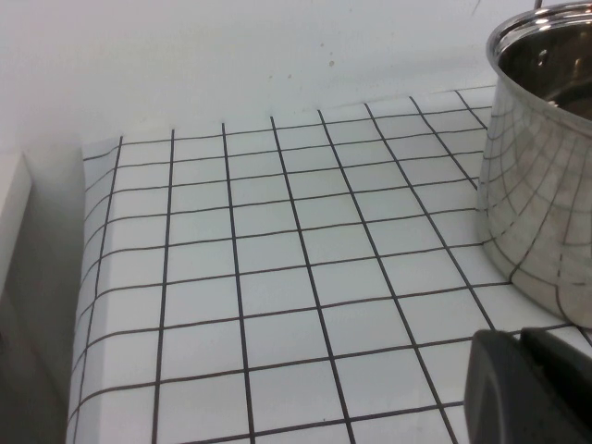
Determine the distance from the pot @ <545, 185> to the point at <25, 355>.
Answer:
57.4 cm
Determine the distance from the point at <448, 102> to the point at <117, 126>.
Answer:
33.2 cm
Determine the distance from the point at <43, 427> to the point at <344, 272>.
Answer:
50.1 cm
